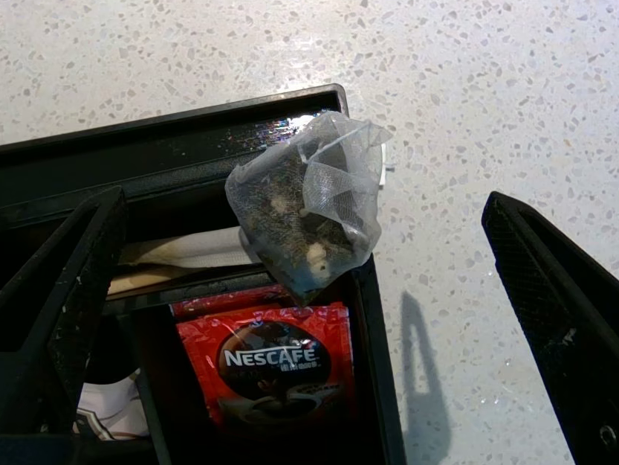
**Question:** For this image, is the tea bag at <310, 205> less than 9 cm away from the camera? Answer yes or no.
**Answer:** No

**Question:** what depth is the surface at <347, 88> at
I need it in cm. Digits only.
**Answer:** 23.2

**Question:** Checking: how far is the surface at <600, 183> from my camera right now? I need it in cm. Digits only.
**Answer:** 23.6

